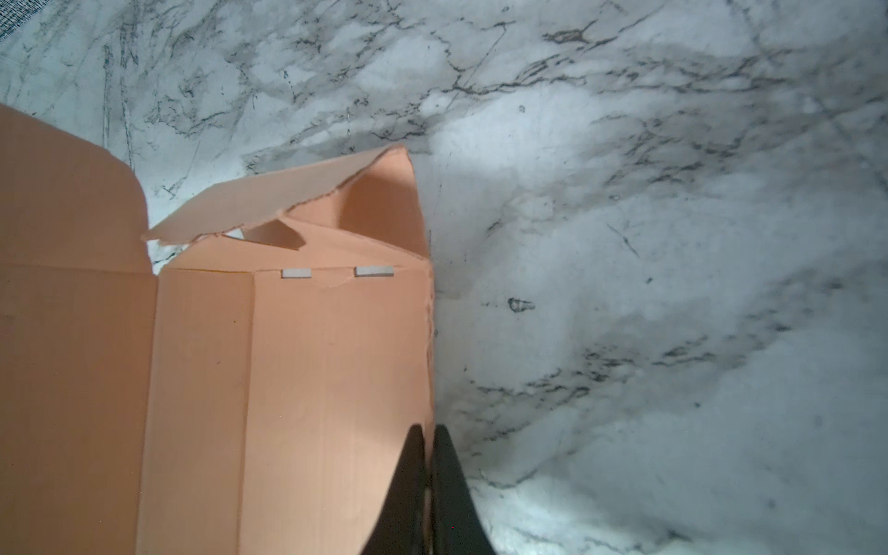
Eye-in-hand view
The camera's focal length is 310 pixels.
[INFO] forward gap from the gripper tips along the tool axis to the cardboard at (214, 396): 32 millimetres
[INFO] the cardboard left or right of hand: left
